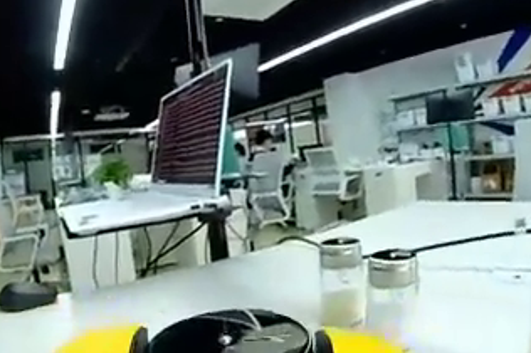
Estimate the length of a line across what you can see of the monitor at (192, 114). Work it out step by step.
Actual size ≈ 22.9 cm
Opposite edges: (185, 185), (197, 76)
Apparent size = √((197 − 185)² + (185 − 76)²) = 110 px
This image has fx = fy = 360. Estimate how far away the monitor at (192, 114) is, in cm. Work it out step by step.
Distance from the camera = focal length × actual size ÷ apparent size = 360 × 22.9 ÷ 110 = 74.9 cm
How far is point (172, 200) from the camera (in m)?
0.638
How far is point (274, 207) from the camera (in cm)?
296.3
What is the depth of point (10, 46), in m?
3.814
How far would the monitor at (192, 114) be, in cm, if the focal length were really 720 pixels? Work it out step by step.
Distance from the camera = focal length × actual size ÷ apparent size = 720 × 22.9 ÷ 110 = 149.9 cm
